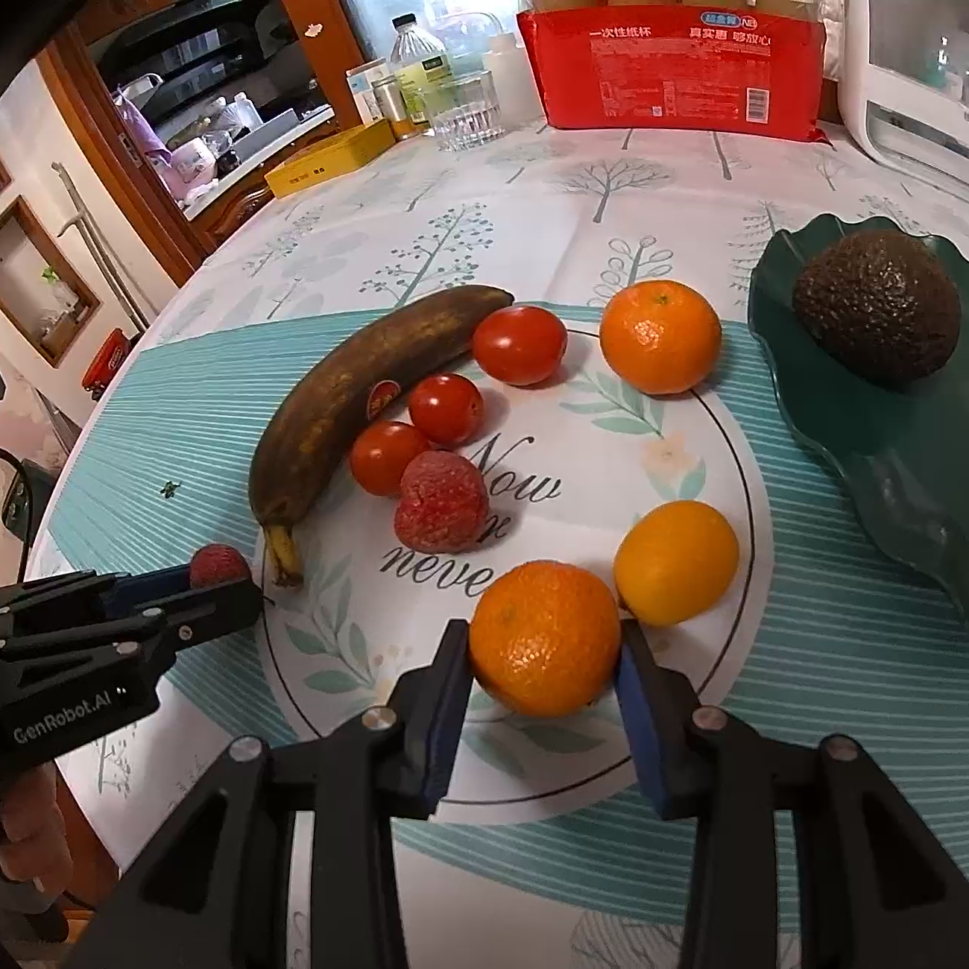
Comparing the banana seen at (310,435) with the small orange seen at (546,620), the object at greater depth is the banana.
